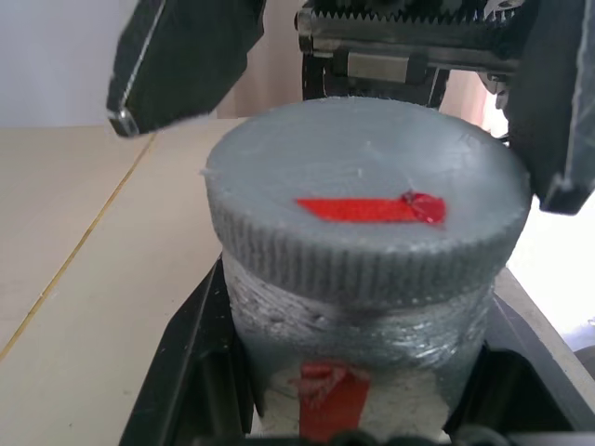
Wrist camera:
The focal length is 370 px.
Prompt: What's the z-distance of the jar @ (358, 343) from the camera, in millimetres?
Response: The jar @ (358, 343) lies at roughly 52 mm from the camera.

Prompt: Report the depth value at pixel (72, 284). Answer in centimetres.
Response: The range from the camera to pixel (72, 284) is 31.8 cm.

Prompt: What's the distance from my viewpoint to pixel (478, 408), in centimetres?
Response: Seen from the camera, pixel (478, 408) lies at a depth of 6.4 cm.

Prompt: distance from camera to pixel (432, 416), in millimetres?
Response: The range from the camera to pixel (432, 416) is 62 mm.

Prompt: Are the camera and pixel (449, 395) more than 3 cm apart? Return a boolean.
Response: True

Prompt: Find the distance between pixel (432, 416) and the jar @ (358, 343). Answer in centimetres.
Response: The estimated distance from the jar @ (358, 343) to pixel (432, 416) is 2.4 cm.

